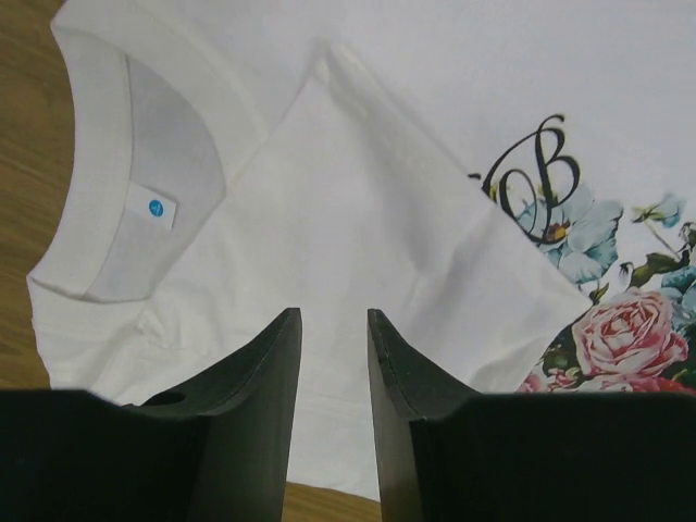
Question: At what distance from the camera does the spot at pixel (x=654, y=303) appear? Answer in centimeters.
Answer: 24 cm

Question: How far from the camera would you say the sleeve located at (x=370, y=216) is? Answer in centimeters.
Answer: 22 cm

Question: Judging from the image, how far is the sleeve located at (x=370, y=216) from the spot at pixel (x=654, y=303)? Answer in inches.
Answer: 7 in

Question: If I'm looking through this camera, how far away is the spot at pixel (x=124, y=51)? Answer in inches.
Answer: 8 in

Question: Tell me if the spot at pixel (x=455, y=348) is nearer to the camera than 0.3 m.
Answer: yes

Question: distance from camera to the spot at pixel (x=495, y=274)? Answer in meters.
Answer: 0.23 m

